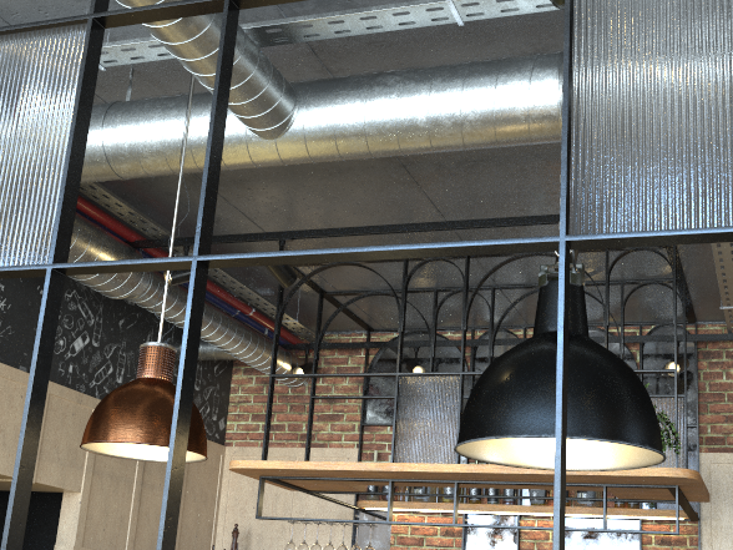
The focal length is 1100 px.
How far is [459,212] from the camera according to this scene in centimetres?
523

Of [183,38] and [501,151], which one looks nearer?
[183,38]

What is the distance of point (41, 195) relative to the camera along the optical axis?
2380mm

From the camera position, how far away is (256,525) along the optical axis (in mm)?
7288

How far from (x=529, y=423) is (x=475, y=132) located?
118cm

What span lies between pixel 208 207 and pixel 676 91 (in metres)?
0.93

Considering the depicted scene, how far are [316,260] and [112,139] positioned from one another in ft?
6.41

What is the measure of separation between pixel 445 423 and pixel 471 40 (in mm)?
2403

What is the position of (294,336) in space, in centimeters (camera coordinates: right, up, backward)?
(-48, -41, -729)

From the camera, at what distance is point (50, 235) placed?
2.34 m

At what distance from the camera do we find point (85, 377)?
19.9 feet

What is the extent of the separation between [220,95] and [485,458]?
49.9 inches

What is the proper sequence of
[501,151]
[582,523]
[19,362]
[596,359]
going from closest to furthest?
[596,359]
[501,151]
[19,362]
[582,523]

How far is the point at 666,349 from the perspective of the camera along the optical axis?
6715mm

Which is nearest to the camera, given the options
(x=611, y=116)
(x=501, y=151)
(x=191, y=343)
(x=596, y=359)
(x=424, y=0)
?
(x=611, y=116)

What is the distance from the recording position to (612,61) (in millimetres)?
2010

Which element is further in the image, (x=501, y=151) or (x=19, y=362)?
(x=19, y=362)

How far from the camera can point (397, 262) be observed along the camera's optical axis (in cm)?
601

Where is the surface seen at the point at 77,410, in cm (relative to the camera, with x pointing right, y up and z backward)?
(-157, -74, -598)

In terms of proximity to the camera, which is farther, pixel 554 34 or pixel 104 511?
pixel 104 511

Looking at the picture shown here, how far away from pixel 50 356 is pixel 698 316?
5053 mm

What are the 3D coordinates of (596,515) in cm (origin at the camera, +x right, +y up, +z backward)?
(137, -143, -650)

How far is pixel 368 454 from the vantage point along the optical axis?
23.5 ft
